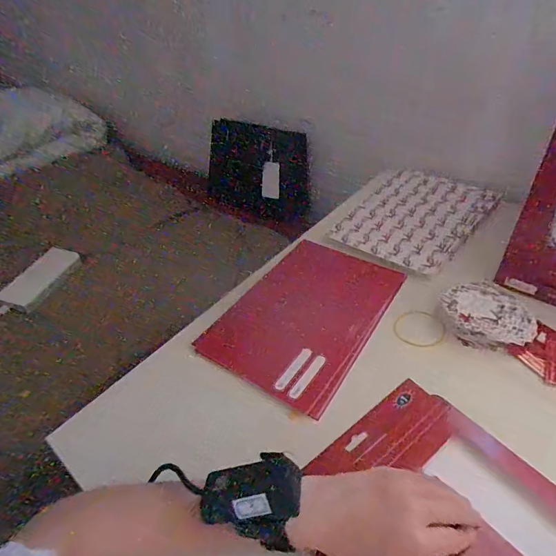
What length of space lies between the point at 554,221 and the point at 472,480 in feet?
0.982

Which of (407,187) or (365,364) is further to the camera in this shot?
(407,187)

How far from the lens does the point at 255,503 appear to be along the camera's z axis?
0.853 feet

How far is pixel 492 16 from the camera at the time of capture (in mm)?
642

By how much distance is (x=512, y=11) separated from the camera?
2.067ft

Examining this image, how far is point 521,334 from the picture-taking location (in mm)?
442

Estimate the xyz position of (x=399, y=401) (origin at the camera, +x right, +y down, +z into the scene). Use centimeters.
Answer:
(13.0, 13.3, 42.0)

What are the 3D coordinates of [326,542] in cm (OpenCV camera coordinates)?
(3.7, 20.0, 29.6)

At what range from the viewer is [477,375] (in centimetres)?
43.0

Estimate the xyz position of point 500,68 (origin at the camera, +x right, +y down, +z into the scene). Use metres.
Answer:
(0.386, -0.363, 0.678)

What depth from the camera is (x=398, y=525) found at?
0.295 meters

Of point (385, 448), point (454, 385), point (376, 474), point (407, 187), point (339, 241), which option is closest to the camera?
point (376, 474)

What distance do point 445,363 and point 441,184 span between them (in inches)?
15.61

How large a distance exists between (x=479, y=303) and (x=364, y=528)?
0.954 ft

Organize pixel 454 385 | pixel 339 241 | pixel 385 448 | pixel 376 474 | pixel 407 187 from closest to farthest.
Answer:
pixel 376 474 < pixel 385 448 < pixel 454 385 < pixel 339 241 < pixel 407 187

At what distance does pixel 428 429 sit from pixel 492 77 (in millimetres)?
630

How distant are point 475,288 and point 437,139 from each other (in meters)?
0.405

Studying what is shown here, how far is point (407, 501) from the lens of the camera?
29.8 cm

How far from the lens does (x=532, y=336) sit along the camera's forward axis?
1.463ft

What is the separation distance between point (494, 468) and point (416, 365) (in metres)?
0.122

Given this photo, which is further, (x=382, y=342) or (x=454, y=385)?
(x=382, y=342)

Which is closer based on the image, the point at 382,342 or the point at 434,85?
the point at 382,342

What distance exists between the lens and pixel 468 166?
0.769 metres
